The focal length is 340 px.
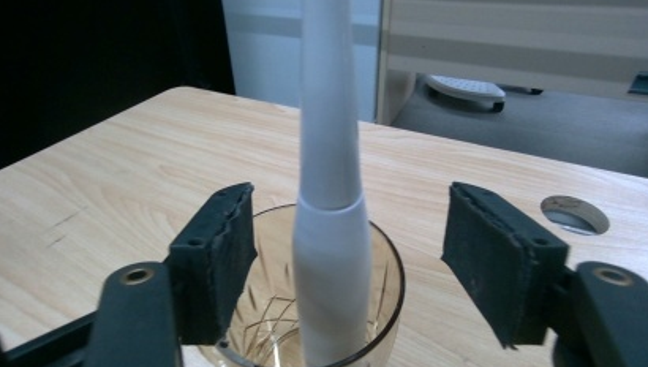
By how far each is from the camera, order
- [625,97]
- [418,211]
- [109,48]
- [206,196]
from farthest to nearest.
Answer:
[109,48], [625,97], [206,196], [418,211]

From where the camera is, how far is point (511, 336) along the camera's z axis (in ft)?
0.24

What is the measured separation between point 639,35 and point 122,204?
129.1 centimetres

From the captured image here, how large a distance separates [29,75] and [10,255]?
3.566 ft

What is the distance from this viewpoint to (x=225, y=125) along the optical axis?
0.44m

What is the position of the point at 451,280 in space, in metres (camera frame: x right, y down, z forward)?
(0.090, 0.068, 0.241)

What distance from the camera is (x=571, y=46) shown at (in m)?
1.02

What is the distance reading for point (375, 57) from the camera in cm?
128.0

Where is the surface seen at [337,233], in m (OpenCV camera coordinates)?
(0.004, 0.016, 0.111)

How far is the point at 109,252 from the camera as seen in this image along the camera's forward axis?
0.895 ft

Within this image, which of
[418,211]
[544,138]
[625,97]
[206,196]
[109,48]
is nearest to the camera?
[418,211]

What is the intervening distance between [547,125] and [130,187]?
1677 millimetres

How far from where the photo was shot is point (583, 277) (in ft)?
0.20

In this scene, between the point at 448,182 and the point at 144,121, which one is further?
the point at 144,121

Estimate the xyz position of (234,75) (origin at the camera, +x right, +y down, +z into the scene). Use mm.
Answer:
(-421, -511, 1618)

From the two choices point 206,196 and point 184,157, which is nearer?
point 206,196

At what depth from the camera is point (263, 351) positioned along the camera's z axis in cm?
18.4

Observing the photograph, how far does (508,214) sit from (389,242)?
0.205ft

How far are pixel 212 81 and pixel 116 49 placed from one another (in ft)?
1.29

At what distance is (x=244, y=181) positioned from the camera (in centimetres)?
34.3

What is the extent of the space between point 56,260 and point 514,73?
127.9cm

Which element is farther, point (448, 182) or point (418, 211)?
point (448, 182)

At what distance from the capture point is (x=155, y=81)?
1424mm
